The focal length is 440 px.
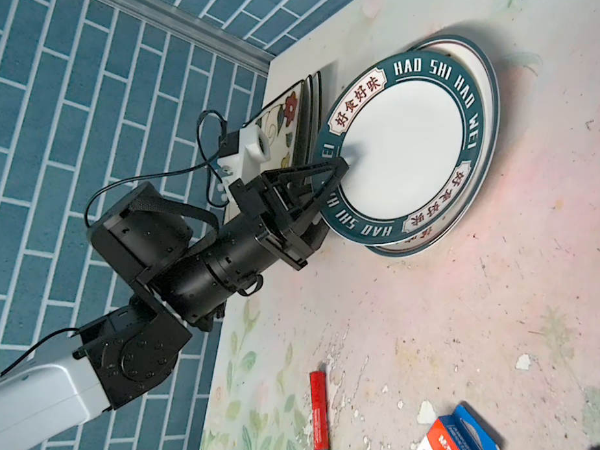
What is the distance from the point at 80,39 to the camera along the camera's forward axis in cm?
73.8

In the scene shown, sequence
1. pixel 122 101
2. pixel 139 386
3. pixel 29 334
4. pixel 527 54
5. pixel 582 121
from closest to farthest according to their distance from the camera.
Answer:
1. pixel 582 121
2. pixel 527 54
3. pixel 139 386
4. pixel 29 334
5. pixel 122 101

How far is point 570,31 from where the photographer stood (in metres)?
0.30

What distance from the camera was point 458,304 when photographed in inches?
13.62

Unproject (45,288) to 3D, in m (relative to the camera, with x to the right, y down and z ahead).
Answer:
(-0.365, 0.087, 0.705)

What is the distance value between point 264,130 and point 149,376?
0.40 metres

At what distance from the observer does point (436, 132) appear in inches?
15.57

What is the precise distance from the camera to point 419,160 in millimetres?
408

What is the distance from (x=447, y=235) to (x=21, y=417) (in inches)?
13.76

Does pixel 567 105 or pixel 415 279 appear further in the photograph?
pixel 415 279

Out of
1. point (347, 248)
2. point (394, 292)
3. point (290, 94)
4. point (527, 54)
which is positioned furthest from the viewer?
point (290, 94)

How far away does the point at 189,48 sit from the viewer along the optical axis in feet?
2.68

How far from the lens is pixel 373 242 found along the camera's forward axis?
1.348 ft

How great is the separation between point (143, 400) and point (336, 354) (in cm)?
43.0

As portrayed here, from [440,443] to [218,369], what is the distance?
0.50 m

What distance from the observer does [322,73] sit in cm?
63.8

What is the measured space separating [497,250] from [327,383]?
0.25 m

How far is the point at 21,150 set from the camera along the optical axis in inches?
27.45

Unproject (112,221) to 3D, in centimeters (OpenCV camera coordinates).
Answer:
(-14.5, -0.2, 37.4)

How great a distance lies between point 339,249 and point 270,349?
18.6 centimetres

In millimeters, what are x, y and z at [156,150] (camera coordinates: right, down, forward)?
(-235, -118, 786)

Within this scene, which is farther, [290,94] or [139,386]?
[290,94]

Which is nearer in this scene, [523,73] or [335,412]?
[523,73]
